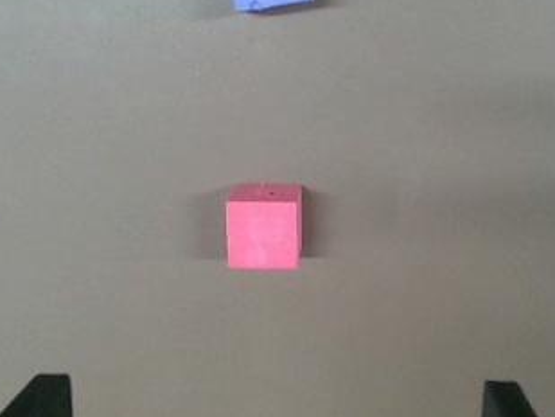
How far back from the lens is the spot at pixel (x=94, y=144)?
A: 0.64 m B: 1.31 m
A

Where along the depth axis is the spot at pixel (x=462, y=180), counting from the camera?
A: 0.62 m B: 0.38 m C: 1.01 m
A

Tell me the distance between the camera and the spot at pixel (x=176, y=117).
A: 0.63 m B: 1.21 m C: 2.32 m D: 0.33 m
A

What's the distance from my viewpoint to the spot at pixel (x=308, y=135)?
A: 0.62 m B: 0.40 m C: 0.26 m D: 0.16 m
A

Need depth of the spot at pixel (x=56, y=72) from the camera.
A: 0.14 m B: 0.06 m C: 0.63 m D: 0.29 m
C

